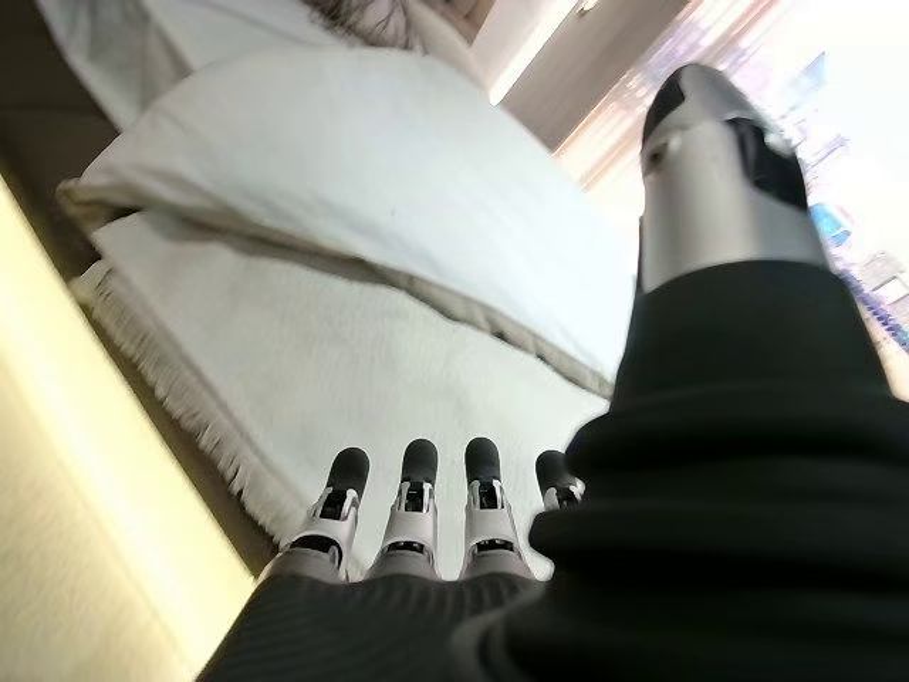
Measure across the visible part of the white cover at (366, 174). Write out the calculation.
Real span ≈ 74.1 cm
Edge pixels: (156, 103), (623, 262)
Apparent span = √((623 − 156)² + (262 − 103)²) = 493 px
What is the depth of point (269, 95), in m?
0.534
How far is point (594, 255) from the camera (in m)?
0.781
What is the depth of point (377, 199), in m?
0.513
